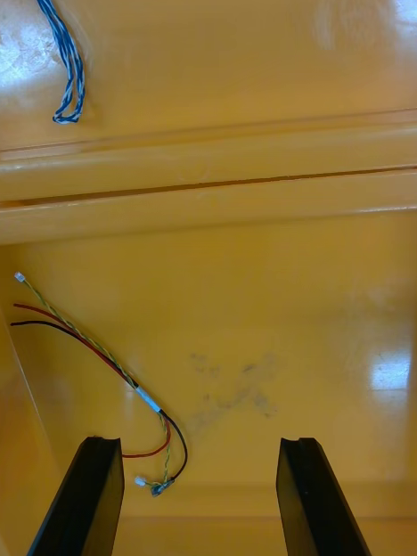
Camera-to-pixel (109, 256) range?
a. 30.6 centimetres b. 21.1 centimetres
b
Which is closest to the camera between pixel (96, 340) and pixel (138, 489)?
a. pixel (138, 489) b. pixel (96, 340)
b
Guess how far pixel (36, 97) is from the lens.
a. 8.5 centimetres b. 17.8 centimetres
b
How much distance separates the camera from pixel (110, 280)?
a. 159.3 centimetres b. 21.7 centimetres c. 42.2 centimetres d. 82.0 centimetres
b
Camera distance of pixel (86, 71)?
a. 32.4 centimetres b. 17.2 centimetres
b
What's the z-distance of pixel (253, 398) from the camera?
a. 89.6 centimetres b. 24.8 centimetres c. 170.2 centimetres d. 47.1 centimetres
b
What's the as-the-crow-flies distance from pixel (86, 71) to pixel (253, 398)?
a. 22.3 centimetres b. 39.1 centimetres
a
In three-dimensional space, how far apart are pixel (96, 340) and pixel (109, 256)?
a. 9.9 centimetres b. 6.2 centimetres c. 3.9 centimetres d. 2.4 centimetres
b
